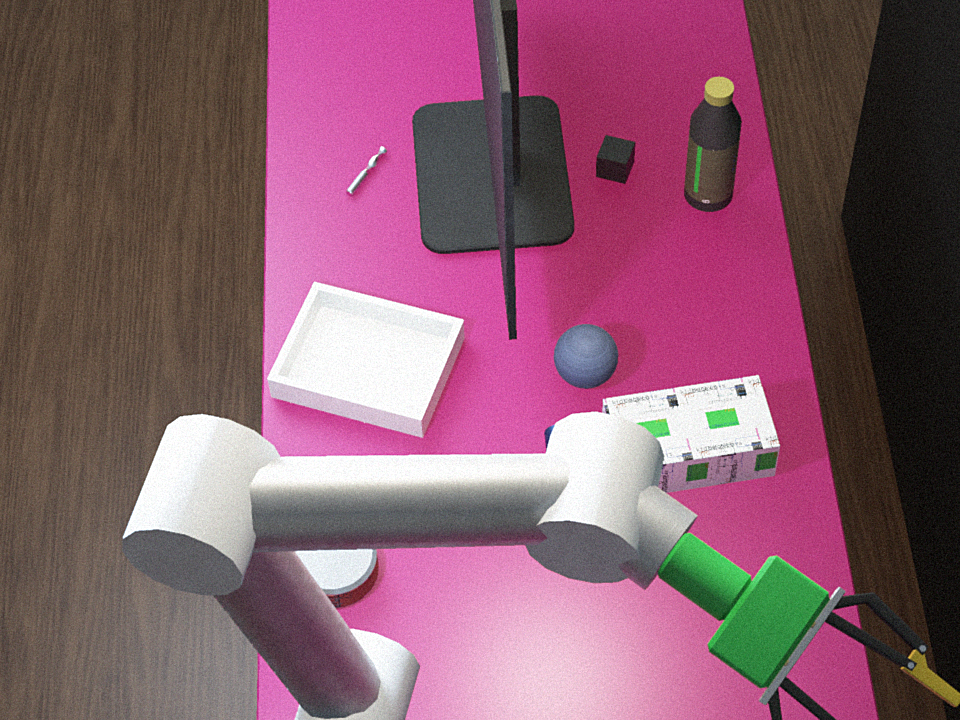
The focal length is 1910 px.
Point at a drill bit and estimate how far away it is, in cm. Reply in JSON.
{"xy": [365, 173], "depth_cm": 215.3}
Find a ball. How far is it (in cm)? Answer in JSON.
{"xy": [586, 356], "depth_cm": 193.4}
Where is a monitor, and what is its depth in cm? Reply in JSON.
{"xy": [467, 168], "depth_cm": 215.2}
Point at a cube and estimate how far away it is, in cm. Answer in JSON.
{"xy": [615, 159], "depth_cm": 212.0}
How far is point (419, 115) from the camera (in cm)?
220.1
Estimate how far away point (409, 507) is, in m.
1.364
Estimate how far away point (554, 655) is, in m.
1.808
